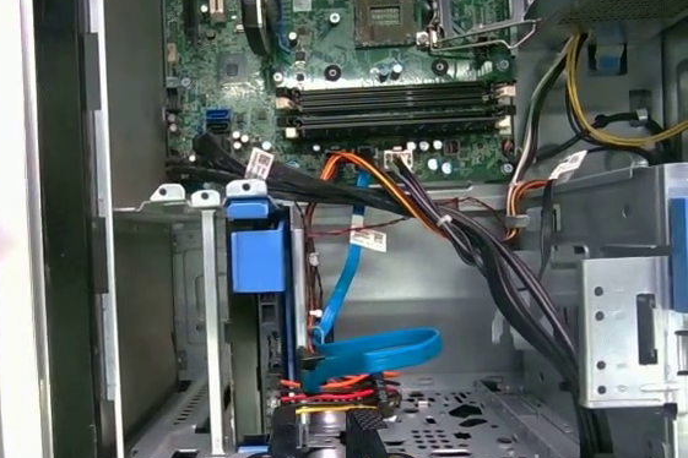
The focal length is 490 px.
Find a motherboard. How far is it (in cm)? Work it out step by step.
Pixel: (308, 50)
Opposite edges: (166, 63), (514, 63)
Size in pixels = 514 - 166 = 348 px
Real size ≈ 24.7 cm
Distance from the camera = focal length * real size / size in pixels = 490 * 24.7 / 348 = 34.8 cm
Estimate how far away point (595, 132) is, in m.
0.303
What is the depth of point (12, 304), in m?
0.382
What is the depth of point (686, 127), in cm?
27.9
